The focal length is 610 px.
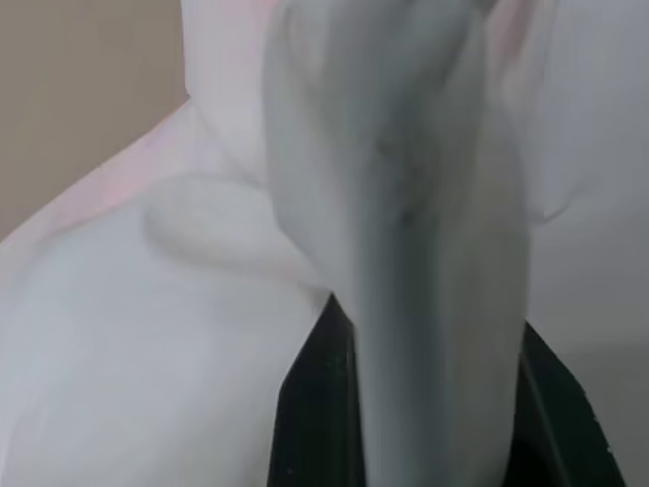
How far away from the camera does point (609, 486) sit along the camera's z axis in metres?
0.060

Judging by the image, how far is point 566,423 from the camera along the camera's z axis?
0.065 metres

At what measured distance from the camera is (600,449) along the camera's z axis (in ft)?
0.207

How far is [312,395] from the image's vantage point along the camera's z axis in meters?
0.067

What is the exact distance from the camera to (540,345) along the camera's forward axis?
7.6 centimetres

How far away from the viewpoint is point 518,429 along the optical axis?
65mm

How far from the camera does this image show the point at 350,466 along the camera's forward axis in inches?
2.40

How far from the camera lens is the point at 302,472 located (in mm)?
61
